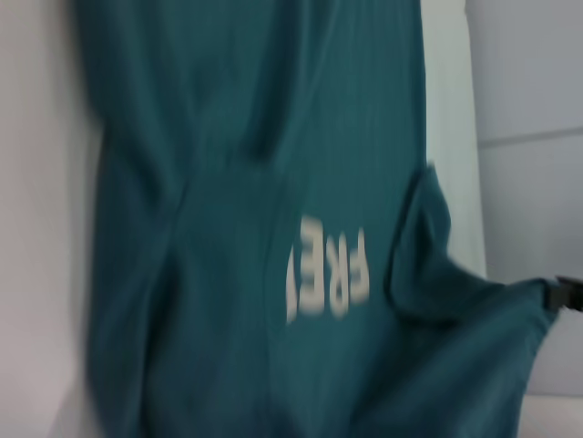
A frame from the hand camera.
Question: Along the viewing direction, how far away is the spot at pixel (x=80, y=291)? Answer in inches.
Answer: 8.3

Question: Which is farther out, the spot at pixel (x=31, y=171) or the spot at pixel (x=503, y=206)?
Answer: spot at pixel (x=503, y=206)

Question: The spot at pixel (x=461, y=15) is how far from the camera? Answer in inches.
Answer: 33.4

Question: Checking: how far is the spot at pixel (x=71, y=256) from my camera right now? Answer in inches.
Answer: 8.2

